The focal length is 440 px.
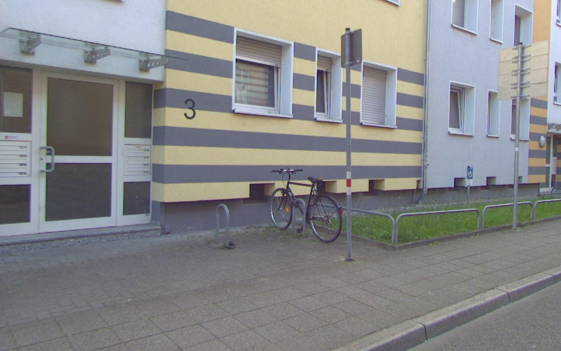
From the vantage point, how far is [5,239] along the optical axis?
557 centimetres

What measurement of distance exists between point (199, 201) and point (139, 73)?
213 cm

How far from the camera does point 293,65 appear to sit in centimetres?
808

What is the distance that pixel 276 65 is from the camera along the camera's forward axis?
27.3 ft

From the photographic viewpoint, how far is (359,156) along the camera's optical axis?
9363 mm

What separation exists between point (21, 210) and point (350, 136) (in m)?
5.95

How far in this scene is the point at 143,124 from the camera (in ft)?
22.4

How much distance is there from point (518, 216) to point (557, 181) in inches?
363

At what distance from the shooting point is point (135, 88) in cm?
673

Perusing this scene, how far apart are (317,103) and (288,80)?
759 millimetres

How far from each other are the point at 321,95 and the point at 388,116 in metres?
1.92

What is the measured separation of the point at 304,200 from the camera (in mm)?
6992

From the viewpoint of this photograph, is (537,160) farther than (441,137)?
Yes

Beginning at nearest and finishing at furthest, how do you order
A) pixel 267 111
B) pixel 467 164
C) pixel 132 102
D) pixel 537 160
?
1. pixel 132 102
2. pixel 267 111
3. pixel 467 164
4. pixel 537 160

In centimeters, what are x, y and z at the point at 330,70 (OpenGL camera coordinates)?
(106, 212, -909)

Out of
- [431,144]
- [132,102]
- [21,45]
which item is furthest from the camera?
[431,144]

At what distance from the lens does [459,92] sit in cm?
1232

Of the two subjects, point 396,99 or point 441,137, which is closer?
point 396,99

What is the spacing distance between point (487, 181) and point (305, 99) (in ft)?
23.6

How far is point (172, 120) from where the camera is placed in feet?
21.9

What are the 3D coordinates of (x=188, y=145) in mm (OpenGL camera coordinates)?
(-1419, 457, -6848)

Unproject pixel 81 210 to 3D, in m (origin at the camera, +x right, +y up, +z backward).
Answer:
(-2.81, -0.48, -6.35)

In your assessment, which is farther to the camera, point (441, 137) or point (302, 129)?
point (441, 137)
